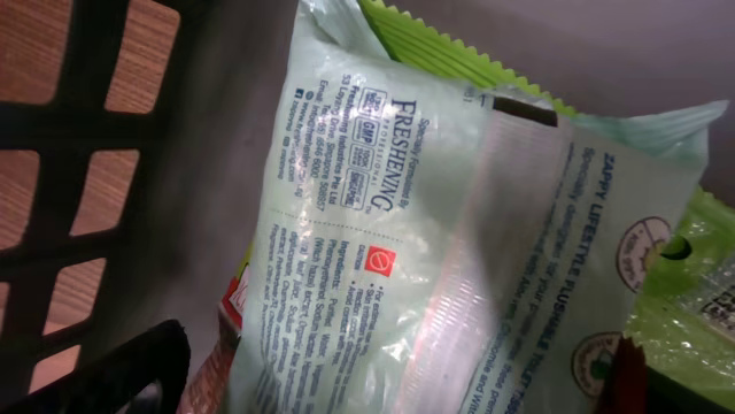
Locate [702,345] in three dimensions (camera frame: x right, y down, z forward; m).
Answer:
(0.080, 0.033, 0.089)

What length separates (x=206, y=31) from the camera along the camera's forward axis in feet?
0.323

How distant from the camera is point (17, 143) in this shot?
0.249 feet

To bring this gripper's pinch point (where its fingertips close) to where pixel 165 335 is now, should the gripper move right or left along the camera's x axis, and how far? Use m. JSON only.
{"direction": "left", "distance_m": 0.046}

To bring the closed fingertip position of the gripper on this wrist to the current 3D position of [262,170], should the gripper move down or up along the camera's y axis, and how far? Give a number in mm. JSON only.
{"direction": "up", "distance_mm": 45}

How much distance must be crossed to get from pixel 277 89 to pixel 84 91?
44mm

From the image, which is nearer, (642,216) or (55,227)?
(642,216)

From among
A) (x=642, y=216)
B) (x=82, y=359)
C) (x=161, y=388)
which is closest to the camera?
(x=642, y=216)

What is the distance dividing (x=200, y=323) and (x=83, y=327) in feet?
0.118

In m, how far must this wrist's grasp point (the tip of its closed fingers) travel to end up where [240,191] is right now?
0.058

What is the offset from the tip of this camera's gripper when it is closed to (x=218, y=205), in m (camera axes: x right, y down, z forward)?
(-0.046, -0.035, 0.022)

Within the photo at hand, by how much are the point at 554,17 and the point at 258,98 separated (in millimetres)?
77

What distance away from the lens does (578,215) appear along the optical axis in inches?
2.47

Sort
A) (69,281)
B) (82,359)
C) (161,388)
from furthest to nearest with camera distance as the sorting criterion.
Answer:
(82,359), (69,281), (161,388)

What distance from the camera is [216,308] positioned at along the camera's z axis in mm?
129

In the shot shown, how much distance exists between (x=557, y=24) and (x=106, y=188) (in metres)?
0.121

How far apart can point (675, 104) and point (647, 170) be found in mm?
28

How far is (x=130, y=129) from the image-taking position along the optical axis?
3.77 inches

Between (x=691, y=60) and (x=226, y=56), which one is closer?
(x=691, y=60)

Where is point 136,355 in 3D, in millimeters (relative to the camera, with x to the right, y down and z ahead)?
(-47, 30, 74)

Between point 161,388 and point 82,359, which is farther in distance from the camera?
point 82,359

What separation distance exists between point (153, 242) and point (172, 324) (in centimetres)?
4.6

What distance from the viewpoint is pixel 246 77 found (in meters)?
0.104

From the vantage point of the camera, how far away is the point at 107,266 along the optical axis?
0.116 meters

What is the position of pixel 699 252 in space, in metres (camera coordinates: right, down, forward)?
(0.076, 0.010, 0.085)

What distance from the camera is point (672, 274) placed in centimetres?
8.7

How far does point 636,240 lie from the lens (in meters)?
0.063
